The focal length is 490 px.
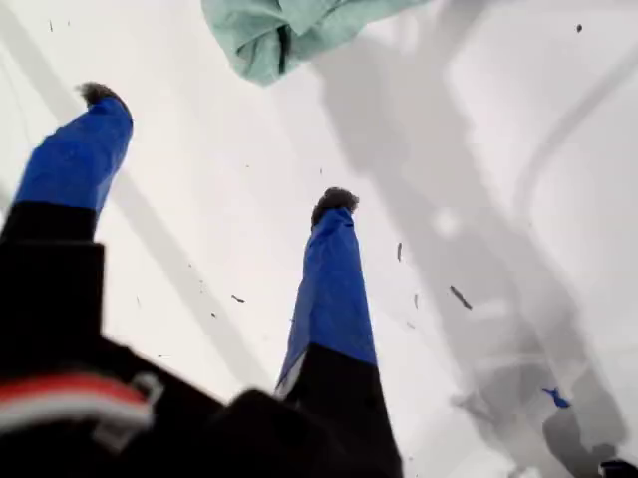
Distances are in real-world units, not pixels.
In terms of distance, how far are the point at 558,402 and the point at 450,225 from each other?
0.11 metres

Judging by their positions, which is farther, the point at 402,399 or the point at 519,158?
the point at 402,399

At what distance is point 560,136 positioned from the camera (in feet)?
0.69

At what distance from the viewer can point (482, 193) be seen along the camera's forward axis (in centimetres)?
23.5

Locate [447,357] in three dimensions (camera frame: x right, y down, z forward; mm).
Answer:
(75, 68, 282)

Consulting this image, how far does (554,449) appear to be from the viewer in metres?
0.28

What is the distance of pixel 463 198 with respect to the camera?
0.24 meters

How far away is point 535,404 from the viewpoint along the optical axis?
0.27 meters

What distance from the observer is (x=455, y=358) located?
0.28 metres

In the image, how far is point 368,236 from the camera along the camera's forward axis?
0.923 ft

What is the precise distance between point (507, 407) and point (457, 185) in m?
0.13

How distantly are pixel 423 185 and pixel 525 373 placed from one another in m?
0.12

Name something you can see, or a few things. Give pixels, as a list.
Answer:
- tshirt (289,30)

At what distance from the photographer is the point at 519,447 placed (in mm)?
287

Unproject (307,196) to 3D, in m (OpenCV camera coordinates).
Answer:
(-0.005, -0.026, 0.295)

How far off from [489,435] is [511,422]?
0.02 m
